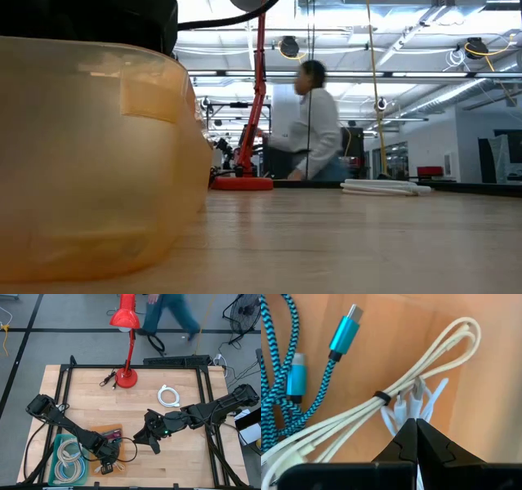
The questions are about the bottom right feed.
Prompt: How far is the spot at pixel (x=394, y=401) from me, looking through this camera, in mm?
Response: 129 mm

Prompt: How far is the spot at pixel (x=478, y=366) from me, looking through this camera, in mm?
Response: 152 mm

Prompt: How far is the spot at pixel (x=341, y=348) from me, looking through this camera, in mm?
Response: 100 mm

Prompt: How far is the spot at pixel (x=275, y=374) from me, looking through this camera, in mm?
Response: 96 mm

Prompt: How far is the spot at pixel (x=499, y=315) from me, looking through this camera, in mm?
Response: 148 mm

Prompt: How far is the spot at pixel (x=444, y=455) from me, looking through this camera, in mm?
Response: 62 mm

